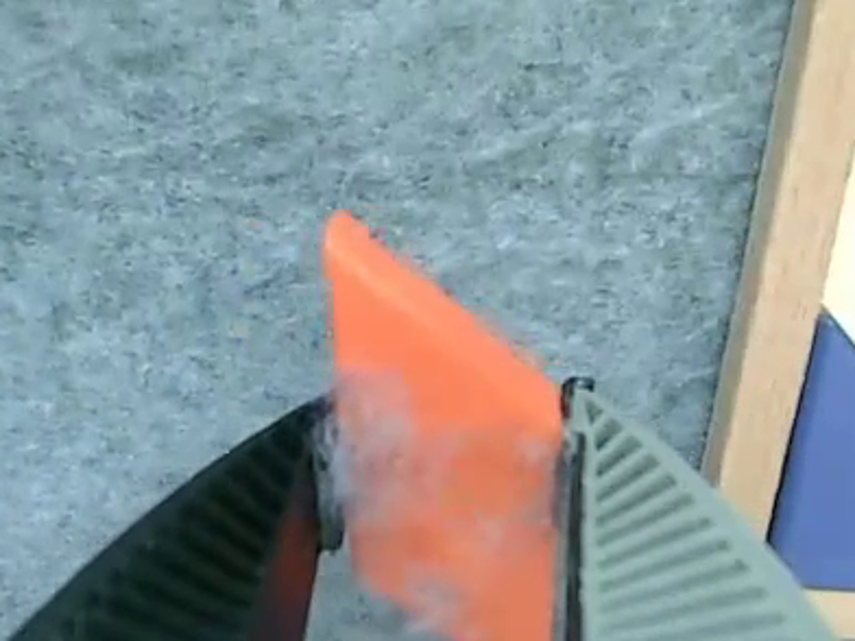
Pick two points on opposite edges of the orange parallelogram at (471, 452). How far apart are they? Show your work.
Physical size ≈ 2.9 cm
Opposite edges: (338, 462), (560, 446)
Size in pixels = √((560 - 338)² + (462 - 446)²) = 223 px
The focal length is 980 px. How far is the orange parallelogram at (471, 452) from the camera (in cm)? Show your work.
Depth = focal length × physical size / size in pixels = 980 × 2.9 / 223 = 12.7 cm
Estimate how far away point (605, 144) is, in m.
0.15
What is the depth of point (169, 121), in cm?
15.1
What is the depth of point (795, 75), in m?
0.14
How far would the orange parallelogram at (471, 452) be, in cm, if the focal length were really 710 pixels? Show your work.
Depth = focal length × physical size / size in pixels = 710 × 2.9 / 223 = 9.2 cm
